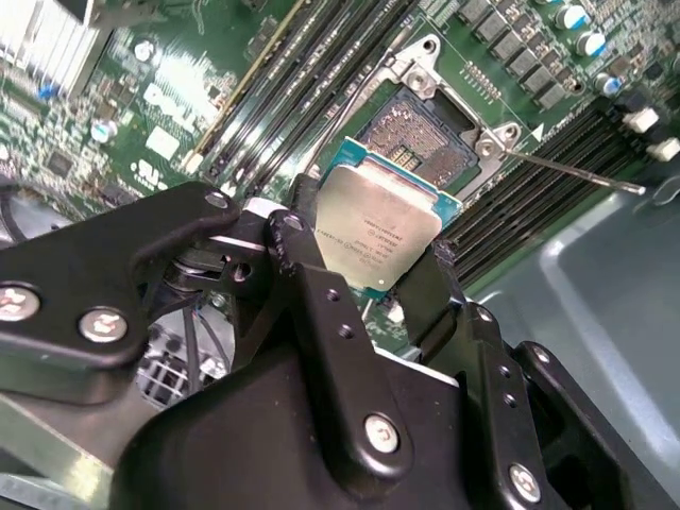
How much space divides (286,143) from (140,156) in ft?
0.247

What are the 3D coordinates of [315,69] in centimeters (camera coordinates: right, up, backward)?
(-1.0, 8.0, -18.3)

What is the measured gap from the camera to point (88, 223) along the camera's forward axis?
76 mm

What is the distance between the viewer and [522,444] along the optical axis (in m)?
0.075

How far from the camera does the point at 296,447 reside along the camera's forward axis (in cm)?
6.1

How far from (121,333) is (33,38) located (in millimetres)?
181

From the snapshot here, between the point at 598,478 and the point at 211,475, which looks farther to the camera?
the point at 598,478

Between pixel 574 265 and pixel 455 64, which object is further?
pixel 574 265

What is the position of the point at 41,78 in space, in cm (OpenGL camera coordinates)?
(-13.5, 8.0, -18.9)

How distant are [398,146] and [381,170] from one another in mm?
69

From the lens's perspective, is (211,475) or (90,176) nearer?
(211,475)

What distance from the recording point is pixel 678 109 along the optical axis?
189mm

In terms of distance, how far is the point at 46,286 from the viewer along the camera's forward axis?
0.061m

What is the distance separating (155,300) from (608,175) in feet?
0.687

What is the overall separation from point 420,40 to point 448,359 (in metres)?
0.135

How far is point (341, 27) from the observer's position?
0.572 feet

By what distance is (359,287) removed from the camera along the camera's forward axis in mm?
160

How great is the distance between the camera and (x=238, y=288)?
106 millimetres

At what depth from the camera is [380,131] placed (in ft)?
0.644

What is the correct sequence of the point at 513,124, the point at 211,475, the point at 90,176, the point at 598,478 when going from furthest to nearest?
the point at 90,176
the point at 513,124
the point at 598,478
the point at 211,475

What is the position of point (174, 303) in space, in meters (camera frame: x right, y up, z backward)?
(-0.038, -0.012, -0.098)

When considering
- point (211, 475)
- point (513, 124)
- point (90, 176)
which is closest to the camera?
point (211, 475)

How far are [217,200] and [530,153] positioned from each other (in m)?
0.161
